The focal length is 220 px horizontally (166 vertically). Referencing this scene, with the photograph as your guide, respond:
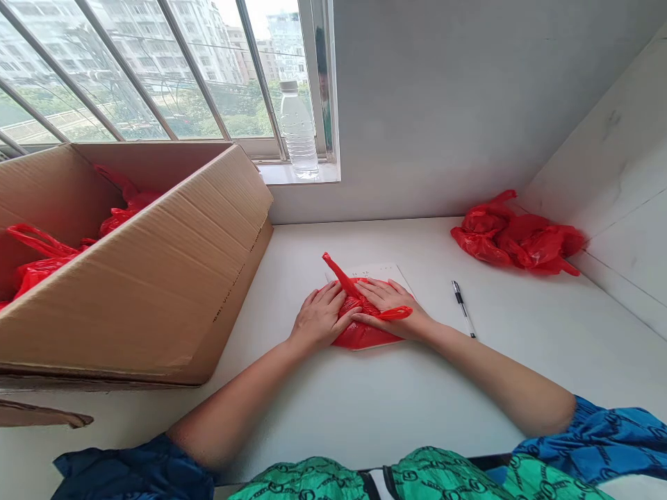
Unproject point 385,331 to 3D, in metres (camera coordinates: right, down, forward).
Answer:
(0.085, 0.177, 0.355)

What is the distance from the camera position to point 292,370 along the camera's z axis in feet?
1.057

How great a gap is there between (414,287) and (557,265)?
1.031 ft

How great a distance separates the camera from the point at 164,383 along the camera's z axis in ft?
0.944

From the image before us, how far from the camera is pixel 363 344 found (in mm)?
355

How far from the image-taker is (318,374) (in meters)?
0.333

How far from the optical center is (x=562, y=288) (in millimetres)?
478

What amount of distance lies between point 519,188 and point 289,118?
62.9cm

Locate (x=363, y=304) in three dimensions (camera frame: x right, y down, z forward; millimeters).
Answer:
(54, 129, 387)

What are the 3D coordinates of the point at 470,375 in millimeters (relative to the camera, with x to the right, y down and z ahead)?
(193, 234, 295)

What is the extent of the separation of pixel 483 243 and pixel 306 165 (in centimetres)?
48.0

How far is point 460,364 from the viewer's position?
0.984ft

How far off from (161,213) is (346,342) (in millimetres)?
340

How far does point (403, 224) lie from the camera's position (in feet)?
2.143

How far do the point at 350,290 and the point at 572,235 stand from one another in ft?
1.713

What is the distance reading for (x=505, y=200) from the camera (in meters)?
0.584

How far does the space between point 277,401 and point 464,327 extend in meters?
0.331

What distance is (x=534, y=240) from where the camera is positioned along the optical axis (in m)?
0.472
